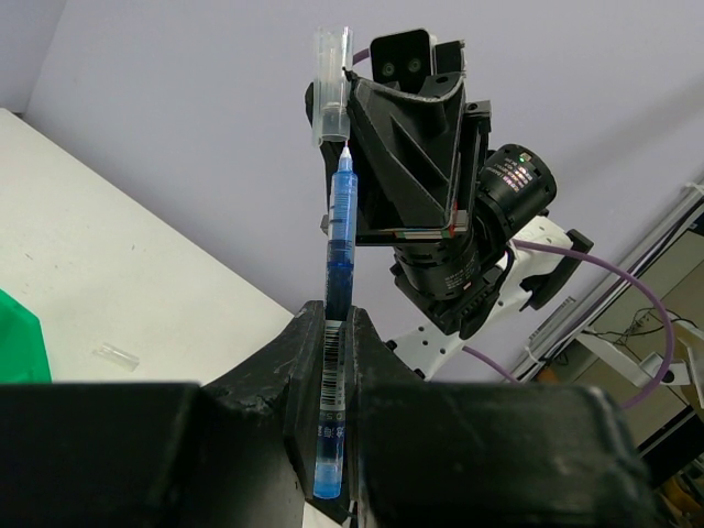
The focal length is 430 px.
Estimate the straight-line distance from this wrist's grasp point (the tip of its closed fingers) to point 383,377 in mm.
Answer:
67

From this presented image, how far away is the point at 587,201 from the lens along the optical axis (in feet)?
2.23

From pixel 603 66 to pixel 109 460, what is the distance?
771 mm

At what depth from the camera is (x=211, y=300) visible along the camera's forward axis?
652mm

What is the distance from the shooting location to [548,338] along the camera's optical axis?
0.74m

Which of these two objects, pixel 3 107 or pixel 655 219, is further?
pixel 3 107

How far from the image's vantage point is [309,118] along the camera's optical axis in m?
0.16

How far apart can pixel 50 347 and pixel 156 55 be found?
52.7 centimetres

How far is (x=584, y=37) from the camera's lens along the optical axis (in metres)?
0.62

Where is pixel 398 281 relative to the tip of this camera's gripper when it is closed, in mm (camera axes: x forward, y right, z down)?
(228, 47, -5)

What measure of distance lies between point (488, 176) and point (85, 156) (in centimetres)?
76.8

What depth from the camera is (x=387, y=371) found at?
0.288 feet

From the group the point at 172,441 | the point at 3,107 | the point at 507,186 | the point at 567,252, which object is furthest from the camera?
the point at 3,107

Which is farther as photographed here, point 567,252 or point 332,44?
point 567,252

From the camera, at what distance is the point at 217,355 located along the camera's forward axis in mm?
557

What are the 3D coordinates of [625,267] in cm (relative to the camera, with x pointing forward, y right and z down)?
(68.9, 44.0, 0.0)

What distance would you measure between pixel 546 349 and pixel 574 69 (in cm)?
44.6

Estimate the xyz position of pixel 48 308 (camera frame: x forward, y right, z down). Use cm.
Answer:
(45.5, -32.3, 4.3)

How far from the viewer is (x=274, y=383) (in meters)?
0.08

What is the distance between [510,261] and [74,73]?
2.607 feet

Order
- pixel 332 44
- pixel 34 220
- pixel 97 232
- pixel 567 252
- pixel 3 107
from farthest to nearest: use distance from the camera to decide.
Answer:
1. pixel 3 107
2. pixel 97 232
3. pixel 34 220
4. pixel 567 252
5. pixel 332 44

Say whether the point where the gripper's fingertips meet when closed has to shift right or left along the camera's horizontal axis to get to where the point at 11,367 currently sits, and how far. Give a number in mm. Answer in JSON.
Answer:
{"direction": "left", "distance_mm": 266}

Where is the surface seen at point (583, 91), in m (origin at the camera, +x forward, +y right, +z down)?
(0.637, 0.345, -0.262)

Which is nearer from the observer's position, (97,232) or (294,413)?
(294,413)

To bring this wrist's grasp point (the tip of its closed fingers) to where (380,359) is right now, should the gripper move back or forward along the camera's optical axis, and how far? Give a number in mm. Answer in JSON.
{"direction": "back", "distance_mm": 54}

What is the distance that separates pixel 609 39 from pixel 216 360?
0.71 m

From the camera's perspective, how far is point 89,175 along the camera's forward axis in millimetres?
731
